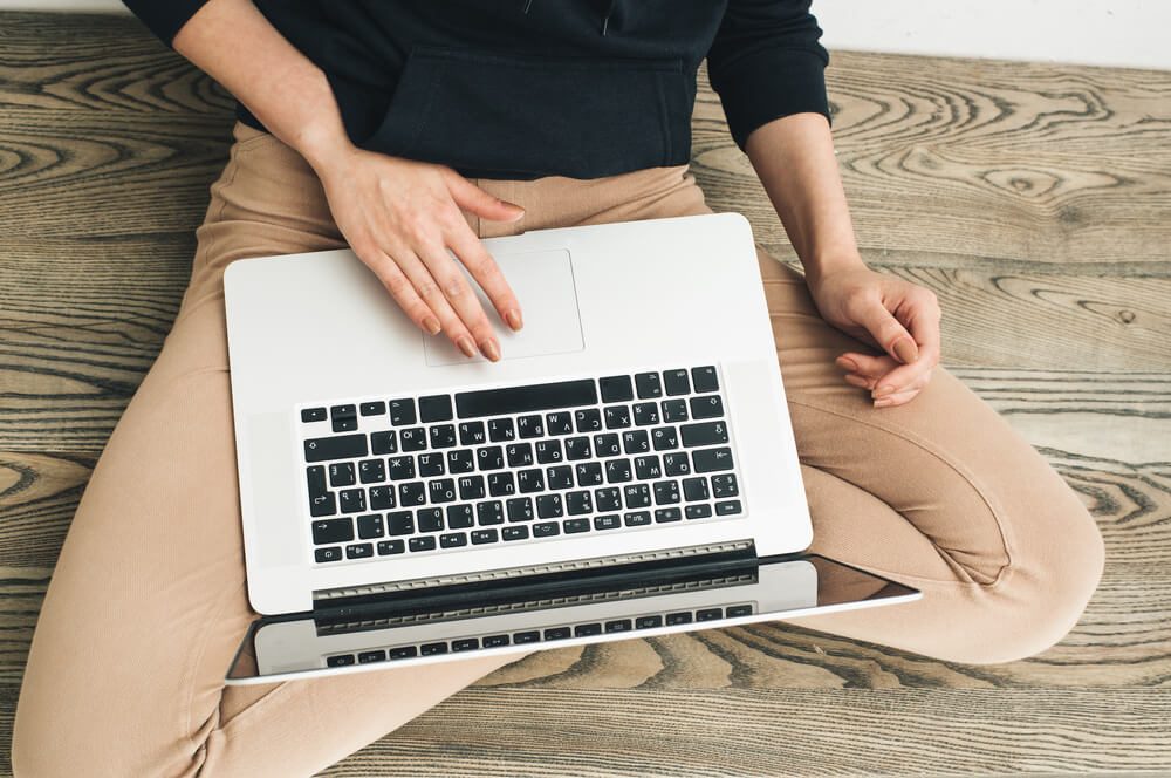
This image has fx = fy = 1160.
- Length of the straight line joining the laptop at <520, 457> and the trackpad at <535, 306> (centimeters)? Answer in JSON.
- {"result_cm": 10.3}
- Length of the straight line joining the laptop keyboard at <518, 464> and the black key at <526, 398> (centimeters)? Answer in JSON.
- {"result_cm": 4.3}
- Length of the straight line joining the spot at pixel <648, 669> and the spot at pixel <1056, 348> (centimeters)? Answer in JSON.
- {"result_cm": 47.5}
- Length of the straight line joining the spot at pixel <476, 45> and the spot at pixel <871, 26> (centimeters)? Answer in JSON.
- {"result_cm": 48.8}
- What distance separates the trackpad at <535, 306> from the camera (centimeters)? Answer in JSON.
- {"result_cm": 77.2}
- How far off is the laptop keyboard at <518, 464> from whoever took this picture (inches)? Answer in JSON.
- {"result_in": 29.3}
